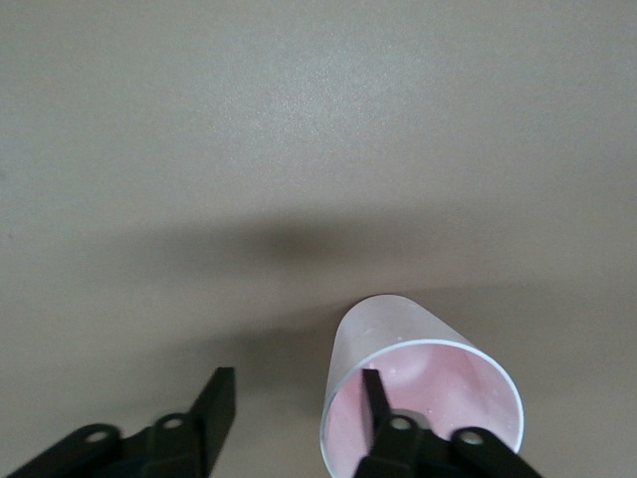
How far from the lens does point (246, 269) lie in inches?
8.38

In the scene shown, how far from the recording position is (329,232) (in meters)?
0.21

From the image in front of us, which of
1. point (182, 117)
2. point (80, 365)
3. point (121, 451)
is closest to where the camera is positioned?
point (121, 451)

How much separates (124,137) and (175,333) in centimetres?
10.9

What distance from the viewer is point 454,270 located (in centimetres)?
21.7

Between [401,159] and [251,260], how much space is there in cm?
9.7

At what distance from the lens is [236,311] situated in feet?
0.71

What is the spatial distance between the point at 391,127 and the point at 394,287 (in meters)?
0.09

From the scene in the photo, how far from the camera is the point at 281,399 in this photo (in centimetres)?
22.8

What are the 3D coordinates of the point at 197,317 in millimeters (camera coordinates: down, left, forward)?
(42, 70, 217)

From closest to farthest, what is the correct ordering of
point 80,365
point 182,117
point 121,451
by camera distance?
1. point 121,451
2. point 182,117
3. point 80,365

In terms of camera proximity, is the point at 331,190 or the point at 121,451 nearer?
the point at 121,451

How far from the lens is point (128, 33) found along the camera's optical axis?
0.19m

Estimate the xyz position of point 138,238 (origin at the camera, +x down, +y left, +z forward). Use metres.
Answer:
(-0.003, 0.099, 0.208)

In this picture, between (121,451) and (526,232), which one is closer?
(121,451)

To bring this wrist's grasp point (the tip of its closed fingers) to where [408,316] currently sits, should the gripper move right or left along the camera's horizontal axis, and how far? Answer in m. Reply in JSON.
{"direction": "right", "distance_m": 0.050}

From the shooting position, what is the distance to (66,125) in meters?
0.20

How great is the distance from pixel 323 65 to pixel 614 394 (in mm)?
259

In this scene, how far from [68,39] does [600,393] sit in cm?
35.6

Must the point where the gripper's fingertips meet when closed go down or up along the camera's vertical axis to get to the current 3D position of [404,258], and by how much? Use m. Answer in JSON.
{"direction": "up", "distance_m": 0.054}

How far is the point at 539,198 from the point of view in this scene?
0.692 feet

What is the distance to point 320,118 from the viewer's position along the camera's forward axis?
20.0 cm

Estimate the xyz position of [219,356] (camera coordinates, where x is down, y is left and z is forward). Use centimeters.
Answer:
(6.5, 5.9, 22.2)

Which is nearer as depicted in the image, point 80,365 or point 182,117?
point 182,117

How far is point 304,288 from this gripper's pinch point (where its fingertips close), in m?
0.06

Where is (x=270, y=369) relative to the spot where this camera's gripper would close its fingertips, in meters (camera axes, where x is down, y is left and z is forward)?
(0.011, 0.020, 0.060)

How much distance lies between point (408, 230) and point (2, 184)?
21.6 centimetres
